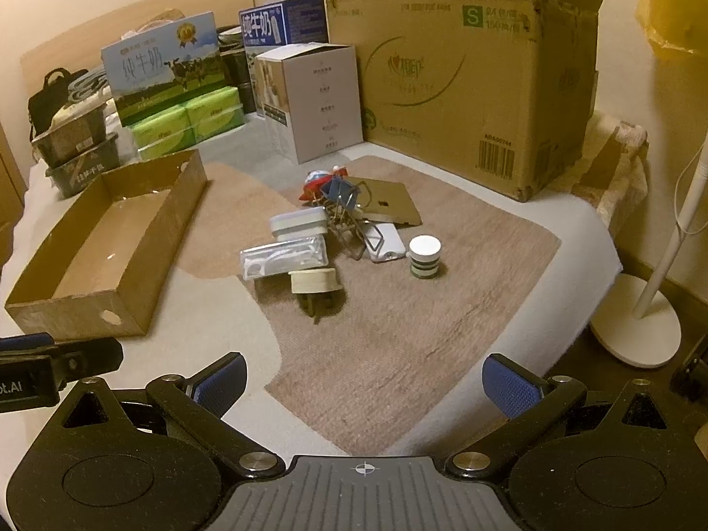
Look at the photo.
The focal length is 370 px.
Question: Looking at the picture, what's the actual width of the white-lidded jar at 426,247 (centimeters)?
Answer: 3.2cm.

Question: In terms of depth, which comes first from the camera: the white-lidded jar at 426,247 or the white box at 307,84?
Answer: The white-lidded jar.

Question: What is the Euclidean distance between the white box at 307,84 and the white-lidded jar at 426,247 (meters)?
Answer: 0.346m.

